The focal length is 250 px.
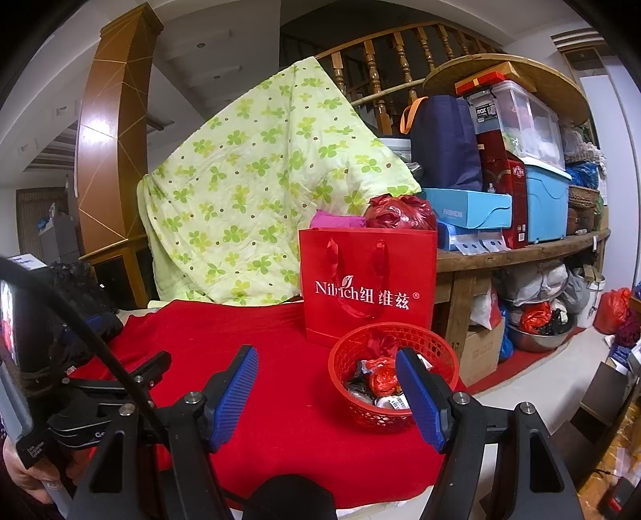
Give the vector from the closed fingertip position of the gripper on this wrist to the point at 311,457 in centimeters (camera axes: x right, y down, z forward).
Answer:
(-2.5, 29.0, 24.1)

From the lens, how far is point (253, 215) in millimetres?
1244

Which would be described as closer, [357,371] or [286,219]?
[357,371]

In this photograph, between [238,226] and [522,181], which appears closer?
[522,181]

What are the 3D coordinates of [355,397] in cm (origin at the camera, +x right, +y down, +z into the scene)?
(5.1, 19.1, 37.2)

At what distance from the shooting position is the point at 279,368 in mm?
628

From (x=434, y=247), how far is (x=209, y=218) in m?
1.153

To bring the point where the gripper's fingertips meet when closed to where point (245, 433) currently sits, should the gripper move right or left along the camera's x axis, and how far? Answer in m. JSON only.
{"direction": "left", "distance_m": 0.164}

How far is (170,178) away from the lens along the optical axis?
111.8 centimetres

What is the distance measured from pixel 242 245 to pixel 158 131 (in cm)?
383.0

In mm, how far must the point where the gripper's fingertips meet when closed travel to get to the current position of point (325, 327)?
562

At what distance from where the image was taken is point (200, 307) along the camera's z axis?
96.7 centimetres

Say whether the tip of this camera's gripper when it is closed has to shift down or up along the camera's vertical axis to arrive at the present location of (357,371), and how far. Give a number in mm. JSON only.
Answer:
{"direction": "down", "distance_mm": 132}

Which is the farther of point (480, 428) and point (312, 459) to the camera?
point (312, 459)

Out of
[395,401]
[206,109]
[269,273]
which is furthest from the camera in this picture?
[206,109]

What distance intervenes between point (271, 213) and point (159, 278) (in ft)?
2.551

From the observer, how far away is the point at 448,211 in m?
0.668

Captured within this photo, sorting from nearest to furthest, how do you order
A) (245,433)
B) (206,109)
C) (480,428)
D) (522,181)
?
1. (480,428)
2. (245,433)
3. (522,181)
4. (206,109)

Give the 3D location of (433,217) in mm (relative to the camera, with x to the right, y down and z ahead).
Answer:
(303, -178, 621)

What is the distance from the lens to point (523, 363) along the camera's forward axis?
92.0 cm

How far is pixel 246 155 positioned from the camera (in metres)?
1.163

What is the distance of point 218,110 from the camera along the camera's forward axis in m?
3.193

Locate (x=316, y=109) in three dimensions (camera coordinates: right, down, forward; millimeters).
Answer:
(-43, -870, 1014)

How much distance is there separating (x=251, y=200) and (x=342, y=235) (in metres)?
0.854

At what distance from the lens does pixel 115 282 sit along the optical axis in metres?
1.012

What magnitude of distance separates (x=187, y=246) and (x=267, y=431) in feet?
3.547

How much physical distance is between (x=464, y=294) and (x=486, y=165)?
475 millimetres
